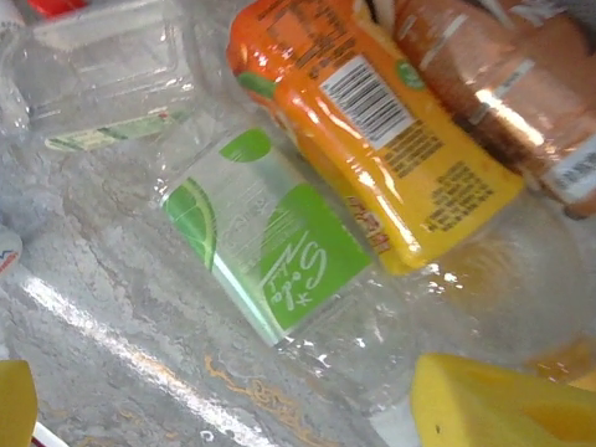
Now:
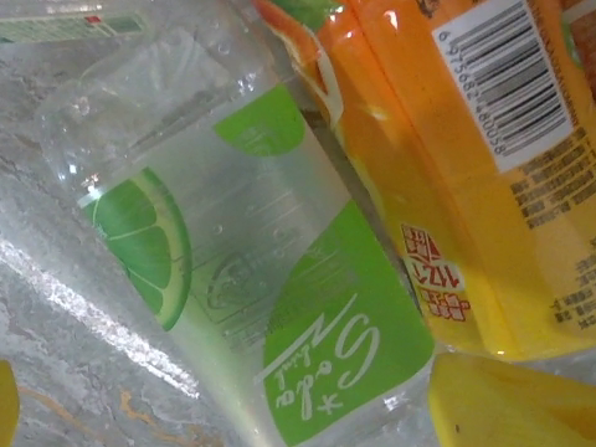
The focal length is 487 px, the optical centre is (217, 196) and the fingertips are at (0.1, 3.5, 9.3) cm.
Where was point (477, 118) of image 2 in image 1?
[354, 124]
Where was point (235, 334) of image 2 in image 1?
[243, 261]
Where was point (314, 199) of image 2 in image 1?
[276, 181]
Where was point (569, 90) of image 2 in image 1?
[406, 101]
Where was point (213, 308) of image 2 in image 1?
[230, 246]
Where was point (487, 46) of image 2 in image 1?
[350, 87]
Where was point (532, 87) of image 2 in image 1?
[380, 103]
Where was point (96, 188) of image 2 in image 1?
[165, 193]
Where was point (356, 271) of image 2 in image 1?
[306, 218]
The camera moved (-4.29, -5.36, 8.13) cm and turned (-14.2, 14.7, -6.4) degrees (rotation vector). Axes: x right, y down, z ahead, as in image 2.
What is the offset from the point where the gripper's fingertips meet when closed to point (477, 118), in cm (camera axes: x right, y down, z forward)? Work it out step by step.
Match in image 1: (354, 124)
Lens distortion: small
Corrected for the turn = (354, 124) rotated by (14.2, -14.7, 6.4) degrees = (244, 8)
Shift in x = 244 − 477 = -233 px
Pixels from centre = 244 − 217 = 27 px
Depth = (focal length × move right − pixels from centre × move ahead) / shift = (487 × (-4.29) − 27 × 8.13) / (-233) = (-2089.23 − 219.51) / (-233) = -2308.74 / (-233) = 9.9 cm
Right of the camera = (x − centre x) × depth / focal length = (477 − 217) × 9.9 / 487 = 5.3 cm
Down from the camera = (y − centre y) × depth / focal length = (118 − 196) × 9.9 / 487 = -1.6 cm
From the fingertips = (right, down, depth) − fingertips = (5.3, -1.6, 9.9) − (0.1, 3.5, 9.3) = (5.2, -5.1, 0.6) cm
Between the fingers? no
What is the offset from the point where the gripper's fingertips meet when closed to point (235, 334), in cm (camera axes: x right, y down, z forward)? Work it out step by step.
Match in image 1: (243, 261)
Lens distortion: small
Corrected for the turn = (243, 261) rotated by (14.2, -14.7, 6.4) degrees = (116, 135)
Shift in y = 135 − 334 = -199 px
Pixels from centre = 135 − 196 = -61 px
Depth = (focal length × move down − pixels from centre × move ahead) / shift = (487 × (-5.36) − (-61) × 8.13) / (-199) = (-2610.32 − (-495.93)) / (-199) = -2114.39 / (-199) = 10.6 cm
Right of the camera = (x − centre x) × depth / focal length = (235 − 217) × 10.6 / 487 = 0.4 cm
Down from the camera = (y − centre y) × depth / focal length = (334 − 196) × 10.6 / 487 = 3.0 cm
From the fingertips = (right, down, depth) − fingertips = (0.4, 3.0, 10.6) − (0.1, 3.5, 9.3) = (0.3, -0.5, 1.3) cm
Between the fingers? maybe
